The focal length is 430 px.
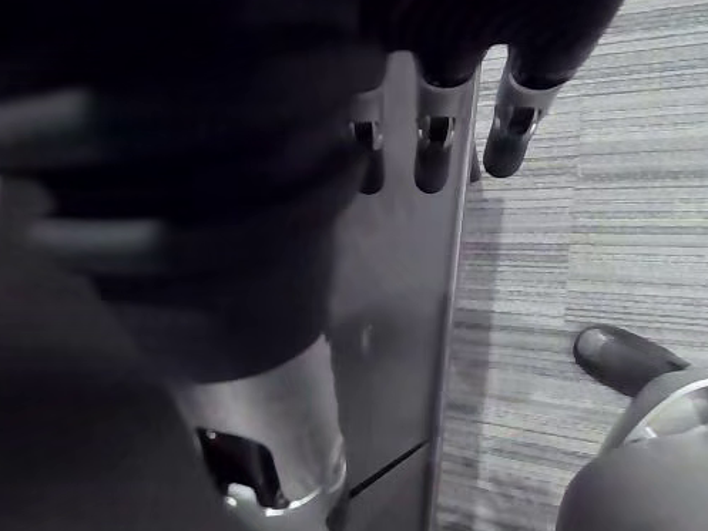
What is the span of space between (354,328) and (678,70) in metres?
0.61

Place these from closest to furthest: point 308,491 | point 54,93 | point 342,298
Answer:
point 54,93
point 308,491
point 342,298

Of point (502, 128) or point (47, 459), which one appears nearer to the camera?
point (47, 459)

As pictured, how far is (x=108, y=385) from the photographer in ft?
0.30

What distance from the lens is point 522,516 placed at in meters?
0.51

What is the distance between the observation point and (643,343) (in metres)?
0.48

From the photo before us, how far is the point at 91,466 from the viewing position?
8.8 centimetres

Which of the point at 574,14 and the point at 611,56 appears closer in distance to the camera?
the point at 574,14

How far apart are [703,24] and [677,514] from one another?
64.4 centimetres

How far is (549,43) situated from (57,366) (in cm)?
11.1

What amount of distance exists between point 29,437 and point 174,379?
31mm

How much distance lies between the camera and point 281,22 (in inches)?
1.83

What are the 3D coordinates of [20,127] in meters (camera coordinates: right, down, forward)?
(-0.035, -0.014, 0.047)

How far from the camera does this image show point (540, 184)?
583mm

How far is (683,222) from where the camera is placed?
0.51m

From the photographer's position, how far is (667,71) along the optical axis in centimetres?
55.0

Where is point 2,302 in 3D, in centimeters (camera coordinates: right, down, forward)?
(-6.2, 0.7, 7.6)
